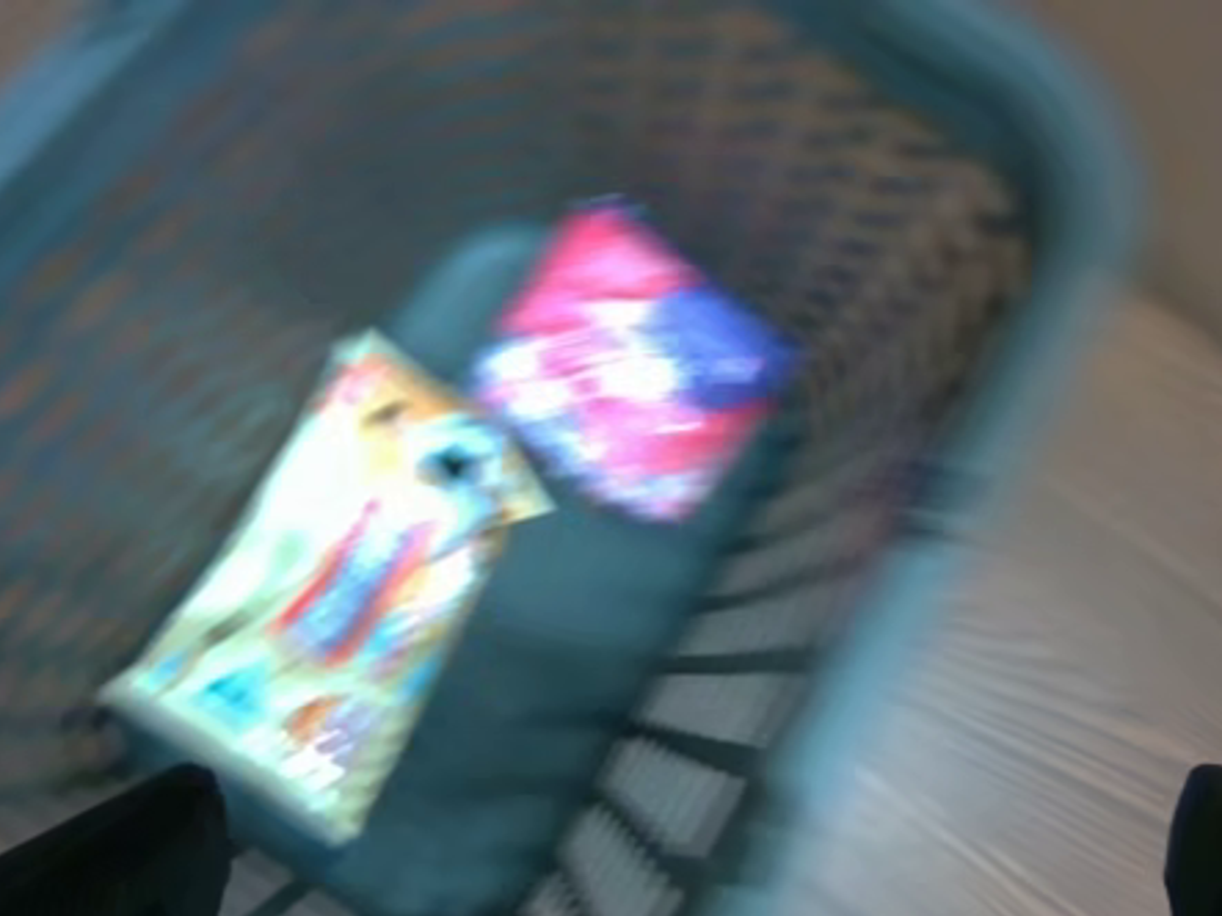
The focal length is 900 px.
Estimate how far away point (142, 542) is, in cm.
39.6
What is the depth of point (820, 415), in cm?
47.6
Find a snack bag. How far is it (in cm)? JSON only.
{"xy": [282, 674], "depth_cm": 42.7}
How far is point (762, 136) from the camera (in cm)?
37.3
